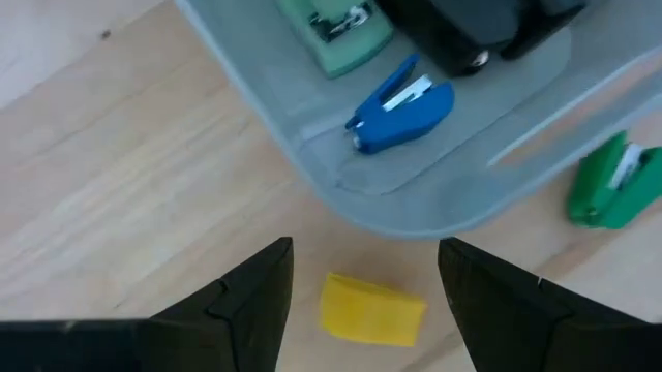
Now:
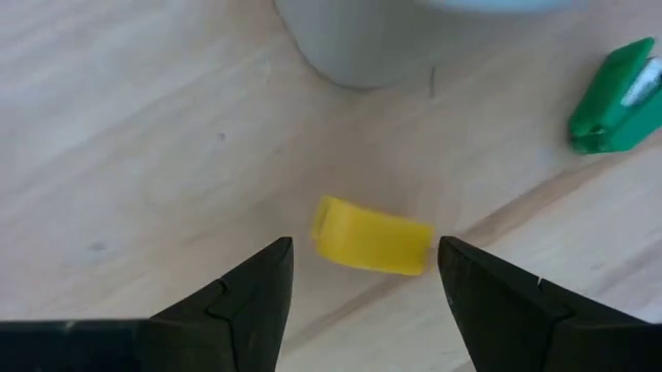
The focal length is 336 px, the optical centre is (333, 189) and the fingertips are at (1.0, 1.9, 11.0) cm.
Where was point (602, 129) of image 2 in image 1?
[595, 211]
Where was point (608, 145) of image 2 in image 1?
[603, 223]
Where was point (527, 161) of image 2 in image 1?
[534, 239]
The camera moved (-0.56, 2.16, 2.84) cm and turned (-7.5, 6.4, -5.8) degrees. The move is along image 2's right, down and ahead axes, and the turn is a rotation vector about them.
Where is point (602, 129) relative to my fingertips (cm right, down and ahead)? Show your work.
Same point in image 1: (595, 211)
Lens distortion: small
Corrected for the turn = (595, 211) rotated by (7.5, -6.4, 5.8) degrees = (537, 190)
Parallax in x = 537 - 602 = -65 px
Pixels from centre = 537 - 333 = 204 px
Depth = (focal length * move right - pixels from centre * move ahead) / parallax = (336 * (-0.56) - 204 * 2.84) / (-65) = (-188.16 - 579.36) / (-65) = -767.52 / (-65) = 11.8 cm
Right of the camera ≈ 9.6 cm
Down from the camera ≈ -2.1 cm
Offset = (right, down, depth) - fingertips = (9.6, -2.1, 11.8) - (1.0, 1.9, 11.0) = (8.6, -4.0, 0.8) cm
Is that point where the fingertips would close? no
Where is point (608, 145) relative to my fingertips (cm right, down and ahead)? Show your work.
Same point in image 1: (603, 223)
Lens distortion: small
Corrected for the turn = (603, 223) rotated by (7.5, -6.4, 5.8) degrees = (542, 201)
Parallax in x = 542 - 608 = -66 px
Pixels from centre = 542 - 333 = 209 px
Depth = (focal length * move right - pixels from centre * move ahead) / parallax = (336 * (-0.56) - 209 * 2.84) / (-66) = (-188.16 - 593.56) / (-66) = -781.72 / (-66) = 11.8 cm
Right of the camera ≈ 9.8 cm
Down from the camera ≈ -1.6 cm
Offset = (right, down, depth) - fingertips = (9.8, -1.6, 11.8) - (1.0, 1.9, 11.0) = (8.8, -3.5, 0.8) cm
Is that point where the fingertips would close? no
